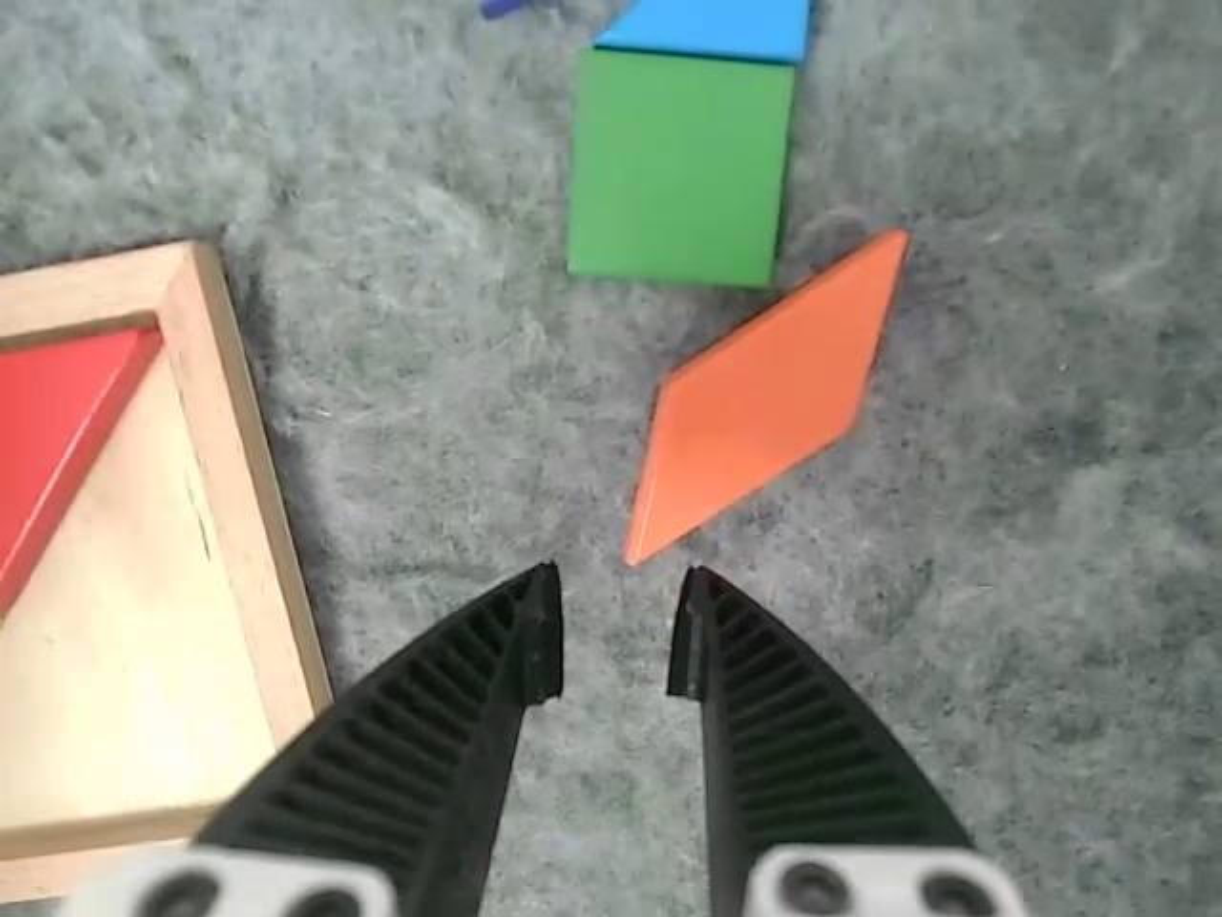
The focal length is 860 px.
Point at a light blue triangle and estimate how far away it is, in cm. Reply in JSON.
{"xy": [739, 29], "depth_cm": 14.2}
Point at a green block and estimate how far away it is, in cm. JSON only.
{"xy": [680, 138], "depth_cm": 14.3}
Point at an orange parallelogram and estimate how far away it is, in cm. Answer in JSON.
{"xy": [774, 392], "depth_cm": 15.2}
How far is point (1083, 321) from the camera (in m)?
0.16
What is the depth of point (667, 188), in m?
0.14
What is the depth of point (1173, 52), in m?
0.15
